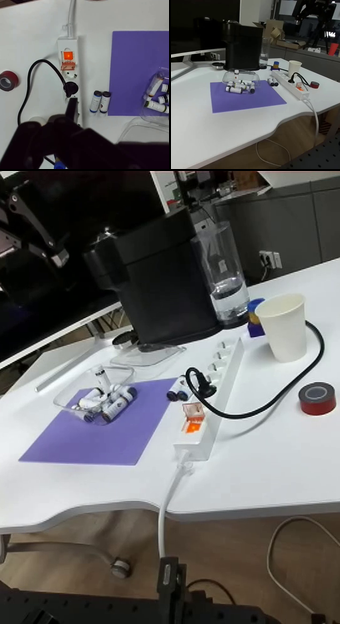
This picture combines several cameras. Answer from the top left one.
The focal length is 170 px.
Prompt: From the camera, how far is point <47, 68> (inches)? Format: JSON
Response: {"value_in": 18.9}

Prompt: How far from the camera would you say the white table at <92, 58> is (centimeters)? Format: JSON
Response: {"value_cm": 45.8}

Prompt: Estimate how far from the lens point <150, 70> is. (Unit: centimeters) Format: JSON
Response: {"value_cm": 46.5}

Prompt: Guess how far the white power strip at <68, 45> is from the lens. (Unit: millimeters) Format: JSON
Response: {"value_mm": 415}

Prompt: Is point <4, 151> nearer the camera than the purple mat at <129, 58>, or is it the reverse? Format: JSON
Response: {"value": "purple mat at <129, 58>"}

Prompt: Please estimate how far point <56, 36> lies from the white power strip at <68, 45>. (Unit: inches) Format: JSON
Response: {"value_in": 1.9}

